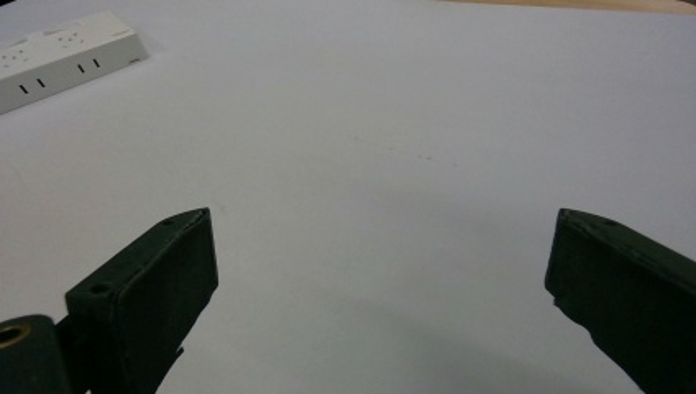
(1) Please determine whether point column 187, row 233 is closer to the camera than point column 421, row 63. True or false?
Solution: True.
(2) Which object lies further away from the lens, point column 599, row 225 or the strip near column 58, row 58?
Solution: The strip near column 58, row 58.
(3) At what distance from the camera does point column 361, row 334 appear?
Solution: Approximately 139 mm.
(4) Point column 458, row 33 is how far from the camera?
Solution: Approximately 307 mm.
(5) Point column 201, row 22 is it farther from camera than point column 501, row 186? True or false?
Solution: True.
